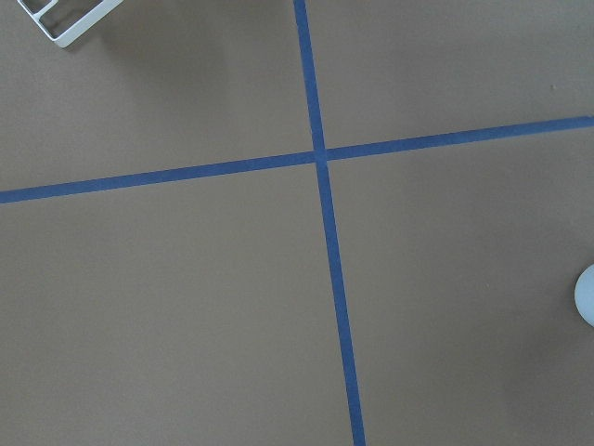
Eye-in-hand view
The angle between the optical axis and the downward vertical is 2°.
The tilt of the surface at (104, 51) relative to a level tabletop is 0°.
